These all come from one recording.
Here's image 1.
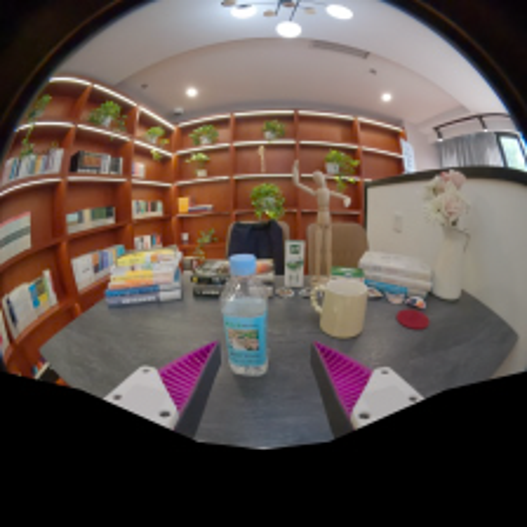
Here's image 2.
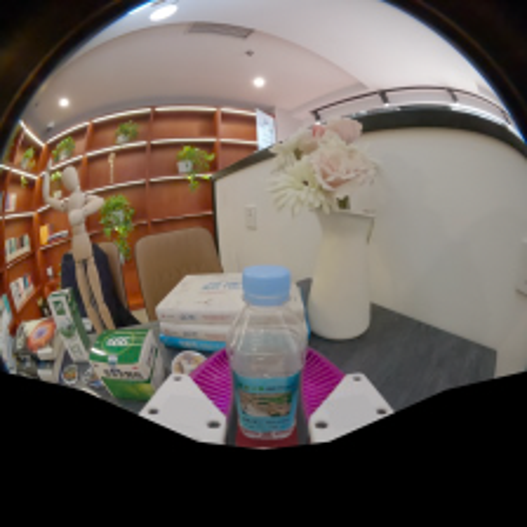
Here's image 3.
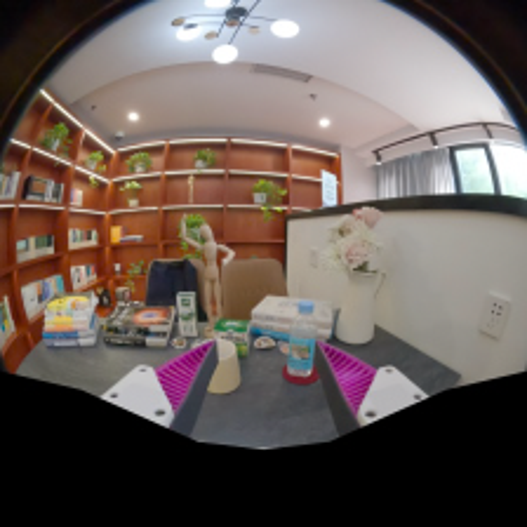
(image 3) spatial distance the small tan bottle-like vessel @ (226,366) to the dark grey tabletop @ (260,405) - 10 cm
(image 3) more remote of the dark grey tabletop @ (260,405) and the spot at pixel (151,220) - the spot at pixel (151,220)
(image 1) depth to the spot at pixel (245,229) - 106 cm
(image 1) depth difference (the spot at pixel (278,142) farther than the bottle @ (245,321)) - 192 cm
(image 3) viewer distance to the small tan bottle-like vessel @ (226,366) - 33 cm
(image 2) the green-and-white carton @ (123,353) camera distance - 18 cm
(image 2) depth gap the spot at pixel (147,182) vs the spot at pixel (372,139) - 140 cm
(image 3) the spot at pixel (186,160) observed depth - 220 cm
